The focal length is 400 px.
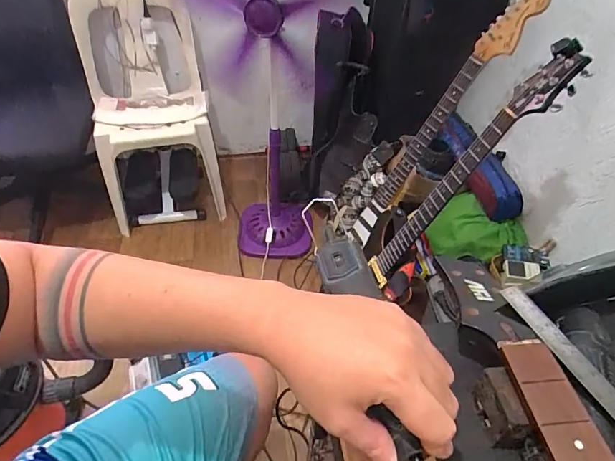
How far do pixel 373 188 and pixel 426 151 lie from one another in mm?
239

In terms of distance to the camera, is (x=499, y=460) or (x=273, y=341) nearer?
(x=273, y=341)

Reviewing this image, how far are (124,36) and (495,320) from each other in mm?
1489

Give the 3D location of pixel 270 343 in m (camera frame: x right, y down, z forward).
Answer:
(-0.026, 0.081, 0.290)

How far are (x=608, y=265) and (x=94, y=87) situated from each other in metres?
1.459

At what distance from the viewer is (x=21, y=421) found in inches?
31.10

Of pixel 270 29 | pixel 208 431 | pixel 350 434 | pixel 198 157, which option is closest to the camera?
pixel 350 434

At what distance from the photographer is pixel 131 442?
0.503 metres

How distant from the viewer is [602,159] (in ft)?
3.089

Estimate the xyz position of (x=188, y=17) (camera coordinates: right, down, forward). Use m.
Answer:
(-0.352, -0.632, 1.194)

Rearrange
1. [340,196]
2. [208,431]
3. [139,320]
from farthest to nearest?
[340,196] → [208,431] → [139,320]

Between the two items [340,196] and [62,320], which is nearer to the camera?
[62,320]

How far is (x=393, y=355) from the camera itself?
0.267 metres

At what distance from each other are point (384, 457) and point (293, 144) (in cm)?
151.7

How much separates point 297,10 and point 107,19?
2.555ft

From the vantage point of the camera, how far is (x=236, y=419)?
59.2 centimetres

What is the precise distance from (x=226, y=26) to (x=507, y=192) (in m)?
0.924

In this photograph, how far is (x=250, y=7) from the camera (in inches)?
38.17

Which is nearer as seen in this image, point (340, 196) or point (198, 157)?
point (340, 196)

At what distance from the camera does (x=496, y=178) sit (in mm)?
1212

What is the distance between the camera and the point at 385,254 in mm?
1005

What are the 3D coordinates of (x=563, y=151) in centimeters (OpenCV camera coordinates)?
(69.5, -21.4, 107.9)

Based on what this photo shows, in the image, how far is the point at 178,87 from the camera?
1.577m
